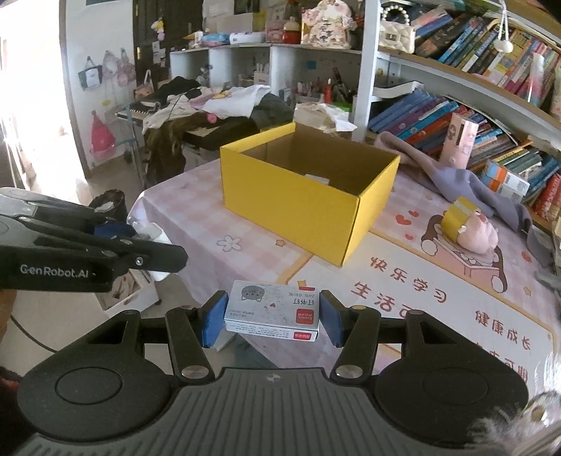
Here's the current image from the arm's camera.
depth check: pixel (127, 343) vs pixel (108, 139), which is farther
pixel (108, 139)
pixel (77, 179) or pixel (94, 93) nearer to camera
pixel (94, 93)
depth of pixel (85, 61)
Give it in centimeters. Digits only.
152
